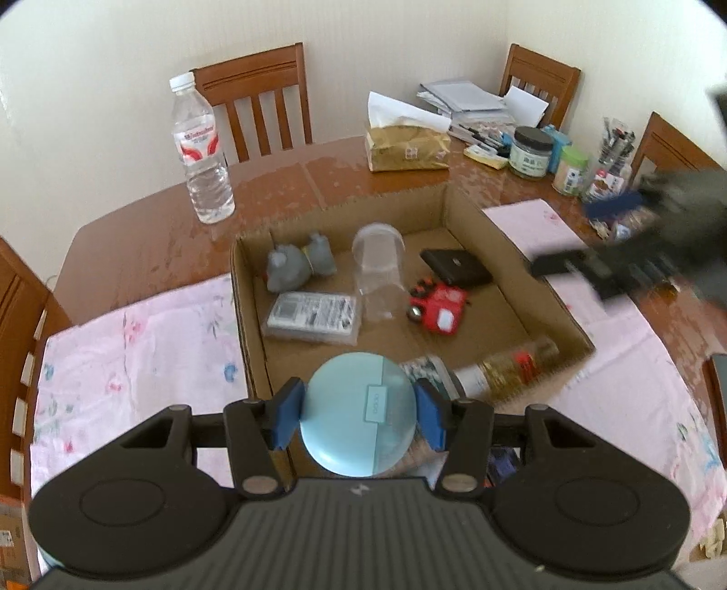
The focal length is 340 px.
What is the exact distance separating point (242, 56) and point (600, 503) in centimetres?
126.1

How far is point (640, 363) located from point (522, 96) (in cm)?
123.7

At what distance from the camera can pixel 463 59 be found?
1104 millimetres

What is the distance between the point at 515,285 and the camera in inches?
11.89

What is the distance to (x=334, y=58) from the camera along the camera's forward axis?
3.198 ft

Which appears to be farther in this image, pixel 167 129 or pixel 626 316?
pixel 167 129

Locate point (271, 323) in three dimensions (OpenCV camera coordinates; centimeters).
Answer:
(-8.1, 1.7, 30.2)

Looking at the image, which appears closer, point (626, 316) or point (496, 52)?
point (626, 316)

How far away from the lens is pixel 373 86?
3.640 ft

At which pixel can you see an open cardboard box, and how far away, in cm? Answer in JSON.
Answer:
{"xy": [473, 227], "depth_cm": 34.5}

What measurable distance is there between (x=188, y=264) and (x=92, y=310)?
0.16 metres

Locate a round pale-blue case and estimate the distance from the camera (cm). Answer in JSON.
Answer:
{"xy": [355, 413], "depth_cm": 13.3}

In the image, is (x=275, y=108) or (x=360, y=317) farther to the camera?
(x=275, y=108)

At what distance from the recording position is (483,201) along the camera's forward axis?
18.17 inches

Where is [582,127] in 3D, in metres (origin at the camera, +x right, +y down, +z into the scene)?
(0.845, -0.676, 0.947)

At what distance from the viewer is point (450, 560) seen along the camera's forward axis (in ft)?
0.13

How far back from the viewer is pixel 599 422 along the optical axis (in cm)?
24.9

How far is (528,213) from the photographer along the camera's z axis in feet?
1.44

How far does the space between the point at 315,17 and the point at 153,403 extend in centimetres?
120.4
